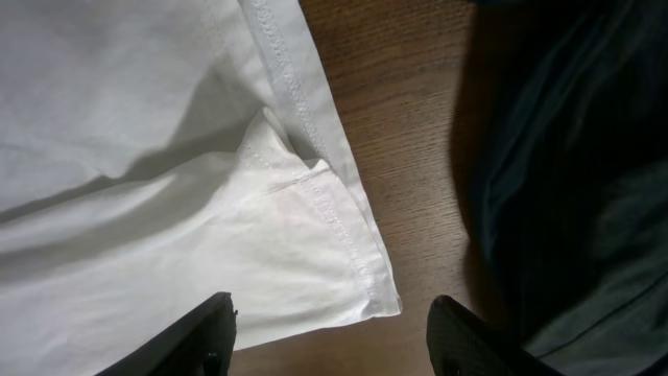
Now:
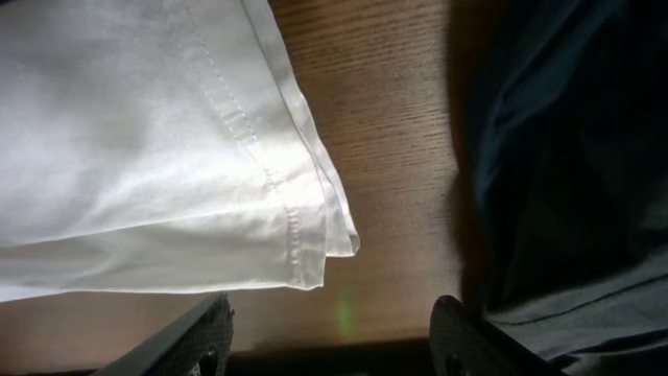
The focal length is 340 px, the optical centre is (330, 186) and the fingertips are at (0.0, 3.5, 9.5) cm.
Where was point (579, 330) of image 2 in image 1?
[590, 362]
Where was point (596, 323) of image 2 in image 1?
[600, 352]
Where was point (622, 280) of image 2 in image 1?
[600, 306]
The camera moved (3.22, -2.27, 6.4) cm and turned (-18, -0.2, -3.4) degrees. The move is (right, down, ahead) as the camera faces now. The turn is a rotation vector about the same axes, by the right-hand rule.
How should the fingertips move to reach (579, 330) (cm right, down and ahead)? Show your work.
In image 1: (590, 362)
Lens distortion: small
Without the rotation = (590, 362) rotated by (18, 0.2, 3.4) degrees = (557, 255)
Parallax in y = 255 - 330 = -75 px
Pixels from centre = 255 - 186 = 69 px
Depth = (focal length * move down - pixels from centre * move ahead) / parallax = (340 * (-2.27) - 69 * 6.4) / (-75) = (-771.8 - 441.6) / (-75) = -1213.4 / (-75) = 16.2 cm
Right of the camera ~ 12.1 cm
Down from the camera ~ 6.9 cm
From the fingertips = (right, down, depth) - fingertips = (12.1, 6.9, 16.2) - (0.0, 3.5, 9.5) = (12.1, 3.4, 6.7) cm
Would the fingertips close on that exact spot? no
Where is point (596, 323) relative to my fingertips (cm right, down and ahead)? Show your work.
In image 1: (600, 352)
Lens distortion: small
Without the rotation = (600, 352) rotated by (18, 0.2, 3.4) degrees = (569, 248)
Parallax in y = 248 - 323 = -75 px
Pixels from centre = 248 - 186 = 62 px
Depth = (focal length * move down - pixels from centre * move ahead) / parallax = (340 * (-2.27) - 62 * 6.4) / (-75) = (-771.8 - 396.8) / (-75) = -1168.6 / (-75) = 15.6 cm
Right of the camera ~ 12.4 cm
Down from the camera ~ 6.3 cm
From the fingertips = (right, down, depth) - fingertips = (12.4, 6.3, 15.6) - (0.0, 3.5, 9.5) = (12.4, 2.8, 6.1) cm
Would the fingertips close on that exact spot? no
